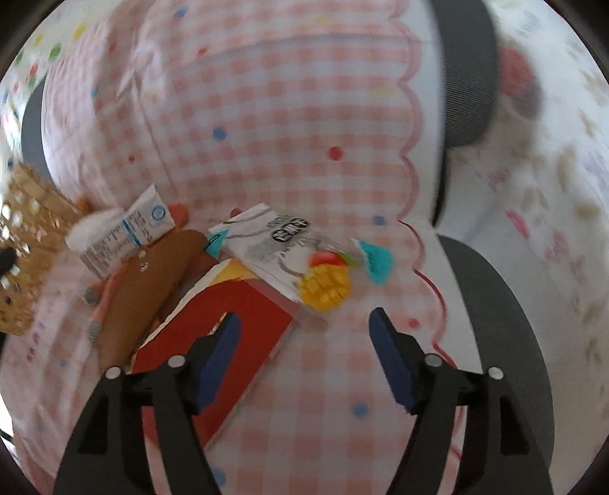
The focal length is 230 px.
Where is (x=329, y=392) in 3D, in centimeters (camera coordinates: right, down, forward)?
(1.5, 8.0, 12.2)

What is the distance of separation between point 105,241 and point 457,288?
31.4 cm

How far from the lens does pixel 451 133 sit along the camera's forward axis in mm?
176

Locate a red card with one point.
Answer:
(244,316)

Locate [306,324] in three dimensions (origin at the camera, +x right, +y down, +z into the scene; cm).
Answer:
(0.2, 4.7, 15.7)

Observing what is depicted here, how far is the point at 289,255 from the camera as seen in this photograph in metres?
0.19

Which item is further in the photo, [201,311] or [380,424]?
[201,311]

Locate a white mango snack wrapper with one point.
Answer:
(305,259)

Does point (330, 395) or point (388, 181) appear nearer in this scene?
point (330, 395)

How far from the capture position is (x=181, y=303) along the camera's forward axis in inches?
6.00

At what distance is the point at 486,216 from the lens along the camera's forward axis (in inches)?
15.04

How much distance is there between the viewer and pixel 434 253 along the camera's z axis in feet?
0.63

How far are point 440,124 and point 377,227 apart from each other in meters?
0.13

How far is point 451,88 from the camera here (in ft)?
0.47

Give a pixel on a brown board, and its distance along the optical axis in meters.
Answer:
[145, 289], 0.140 meters

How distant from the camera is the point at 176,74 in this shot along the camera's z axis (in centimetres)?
15.3

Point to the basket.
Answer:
(27,244)

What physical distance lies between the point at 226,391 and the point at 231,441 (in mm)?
33

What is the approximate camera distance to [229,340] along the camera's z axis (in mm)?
97

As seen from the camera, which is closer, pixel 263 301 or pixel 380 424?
pixel 380 424

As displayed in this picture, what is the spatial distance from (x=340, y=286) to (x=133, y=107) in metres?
0.28
